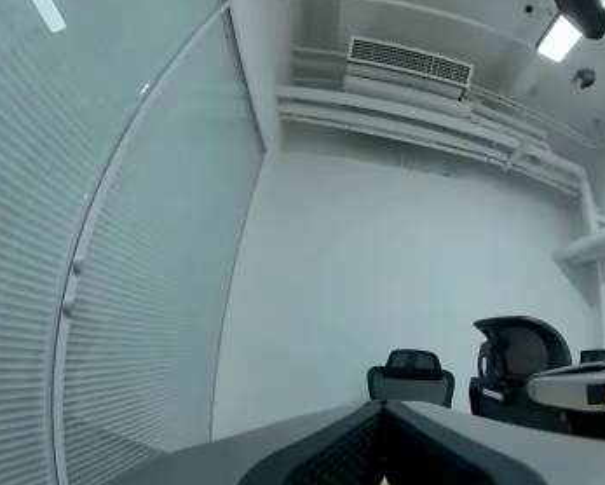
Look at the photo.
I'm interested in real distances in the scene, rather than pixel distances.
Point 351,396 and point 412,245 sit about 1.24 m from each other.
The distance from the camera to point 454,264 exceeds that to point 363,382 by 0.27 m.
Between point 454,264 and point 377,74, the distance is 1.60 m.
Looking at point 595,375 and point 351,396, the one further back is point 351,396.
